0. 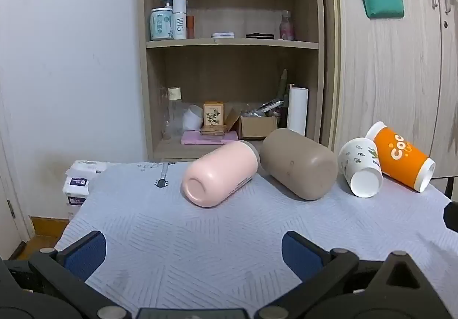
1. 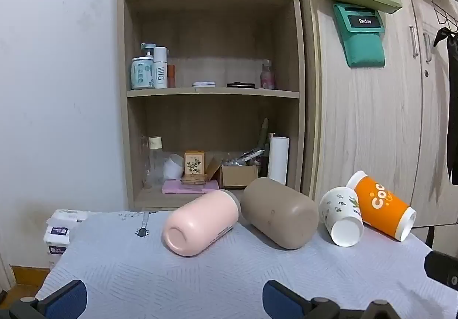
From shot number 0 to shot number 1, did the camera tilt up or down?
up

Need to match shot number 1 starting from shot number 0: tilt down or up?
up

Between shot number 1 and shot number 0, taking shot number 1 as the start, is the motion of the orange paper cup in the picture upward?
yes

